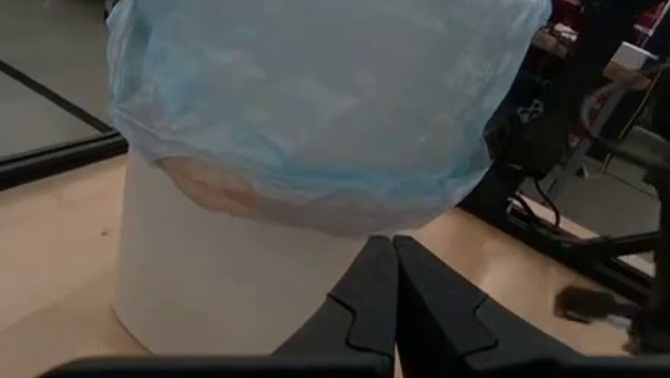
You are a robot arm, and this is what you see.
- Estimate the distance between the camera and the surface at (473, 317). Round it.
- 0.07 m
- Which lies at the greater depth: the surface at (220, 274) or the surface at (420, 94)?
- the surface at (220, 274)
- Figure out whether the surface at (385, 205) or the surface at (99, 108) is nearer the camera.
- the surface at (385, 205)
